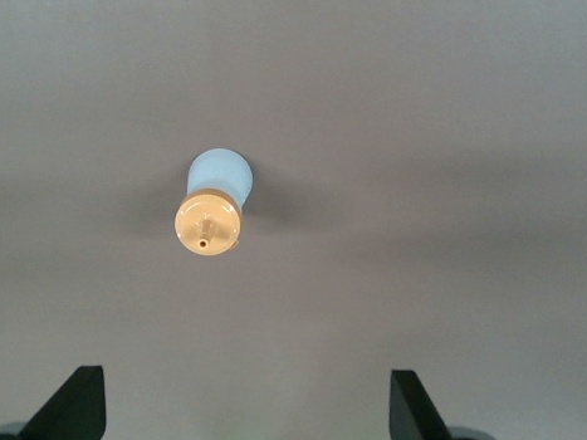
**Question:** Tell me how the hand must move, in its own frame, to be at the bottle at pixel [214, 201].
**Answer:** 4.2 cm to the left, 3.4 cm up, 23.3 cm forward

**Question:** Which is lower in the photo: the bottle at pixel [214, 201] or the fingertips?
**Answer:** the fingertips

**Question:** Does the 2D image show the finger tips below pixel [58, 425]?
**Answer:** no

